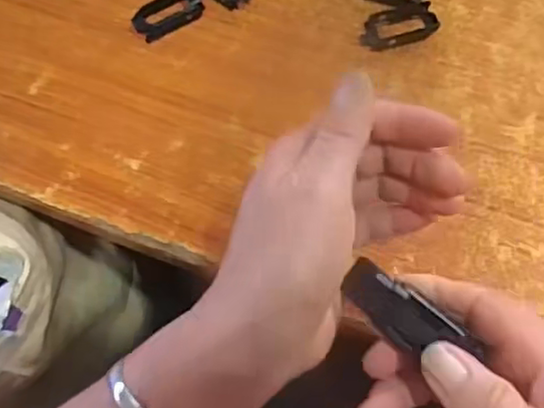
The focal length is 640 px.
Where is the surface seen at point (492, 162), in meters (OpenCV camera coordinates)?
(0.131, -0.024, 0.370)

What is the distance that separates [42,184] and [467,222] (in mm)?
254

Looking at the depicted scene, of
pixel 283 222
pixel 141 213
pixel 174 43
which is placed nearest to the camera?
pixel 283 222

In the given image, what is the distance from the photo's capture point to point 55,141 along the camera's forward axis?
41.0 cm

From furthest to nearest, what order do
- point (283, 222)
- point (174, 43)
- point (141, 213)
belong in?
point (174, 43) → point (141, 213) → point (283, 222)

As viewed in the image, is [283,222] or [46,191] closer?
[283,222]

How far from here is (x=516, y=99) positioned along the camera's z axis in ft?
1.256

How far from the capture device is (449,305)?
0.280 metres

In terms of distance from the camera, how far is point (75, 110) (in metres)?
0.420

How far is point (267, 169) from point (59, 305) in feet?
0.812

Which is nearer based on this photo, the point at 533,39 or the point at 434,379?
the point at 434,379

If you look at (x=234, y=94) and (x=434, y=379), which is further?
(x=234, y=94)

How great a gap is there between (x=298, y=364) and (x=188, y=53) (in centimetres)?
23.9

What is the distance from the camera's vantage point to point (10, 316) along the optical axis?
13.97 inches

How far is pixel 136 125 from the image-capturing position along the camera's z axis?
409mm

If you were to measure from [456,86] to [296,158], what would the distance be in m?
0.175

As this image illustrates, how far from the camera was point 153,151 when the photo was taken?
1.310ft

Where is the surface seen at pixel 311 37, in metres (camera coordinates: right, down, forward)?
(0.026, -0.112, 0.423)

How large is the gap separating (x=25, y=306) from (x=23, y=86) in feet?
0.487

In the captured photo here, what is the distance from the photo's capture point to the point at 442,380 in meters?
0.252

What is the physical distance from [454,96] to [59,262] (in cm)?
27.6

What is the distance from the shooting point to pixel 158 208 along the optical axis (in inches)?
15.08

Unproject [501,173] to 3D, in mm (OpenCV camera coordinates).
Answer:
(135, -18, 367)
